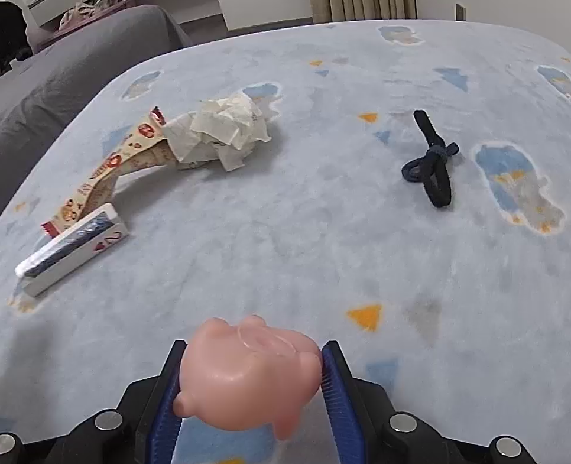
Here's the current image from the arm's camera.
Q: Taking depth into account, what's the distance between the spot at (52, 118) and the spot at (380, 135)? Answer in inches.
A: About 28 inches.
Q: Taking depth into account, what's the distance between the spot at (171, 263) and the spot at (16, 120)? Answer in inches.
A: About 25 inches.
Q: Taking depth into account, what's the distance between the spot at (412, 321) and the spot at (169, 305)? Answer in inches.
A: About 5 inches.
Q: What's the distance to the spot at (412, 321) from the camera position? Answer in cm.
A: The spot at (412, 321) sits about 16 centimeters away.
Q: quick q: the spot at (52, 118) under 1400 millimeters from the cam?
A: Yes
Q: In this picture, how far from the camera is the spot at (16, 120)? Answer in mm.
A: Approximately 565 millimeters.
